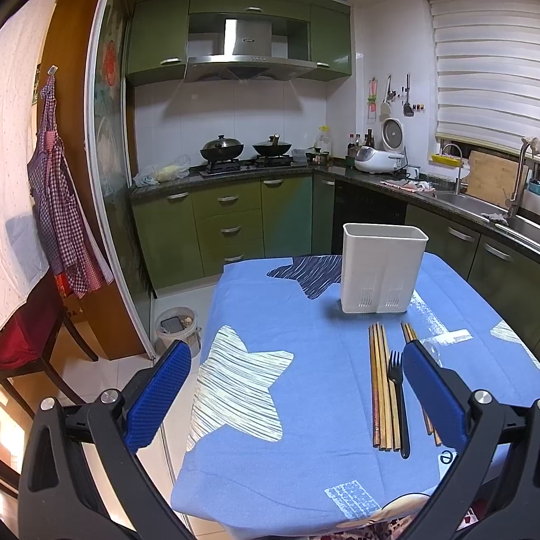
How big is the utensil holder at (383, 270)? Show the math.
True size ≈ 16.6 cm
Opposite edges: (381, 313), (386, 224)
Size in pixels = √((386 - 381)² + (313 - 224)²) = 89 px
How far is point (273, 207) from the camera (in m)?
1.78
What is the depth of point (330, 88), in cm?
194.3
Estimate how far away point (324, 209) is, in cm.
176.7
